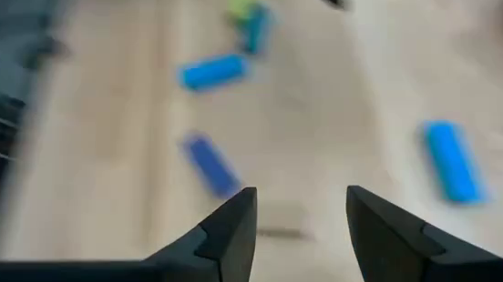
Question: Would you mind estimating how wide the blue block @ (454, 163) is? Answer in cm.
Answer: 3.0 cm.

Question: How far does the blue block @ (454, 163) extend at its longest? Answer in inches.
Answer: 3.0 in.

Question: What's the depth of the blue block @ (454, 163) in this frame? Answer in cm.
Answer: 25.9 cm.

